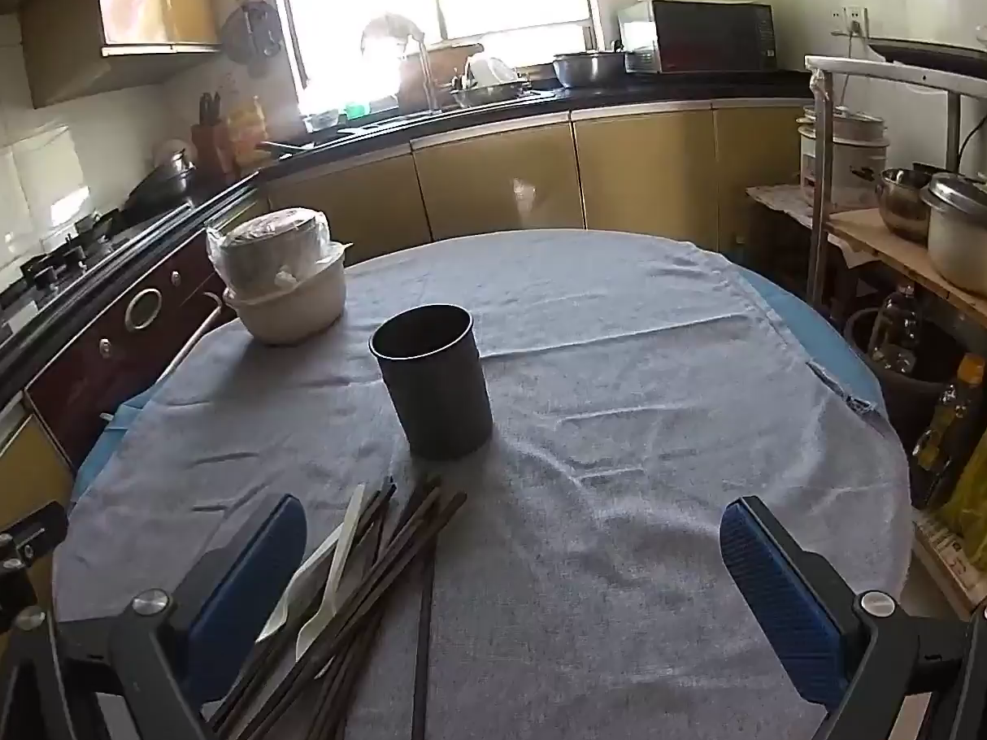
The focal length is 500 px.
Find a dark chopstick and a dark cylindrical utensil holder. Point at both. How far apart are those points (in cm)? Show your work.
Dark chopstick: pixel (430, 552), depth ≈ 31.0 cm
Dark cylindrical utensil holder: pixel (435, 424), depth ≈ 36.8 cm
Offset in the image plane ≈ 7.9 cm
Depth offset = 36.8 − 31.0 = 5.8 cm
Distance = √(offset in the image plane² + depth offset²) = √(7.9² + 5.8²) = 9.8 cm
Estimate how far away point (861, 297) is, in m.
0.98
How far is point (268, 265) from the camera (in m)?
0.56
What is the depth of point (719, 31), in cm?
121.3
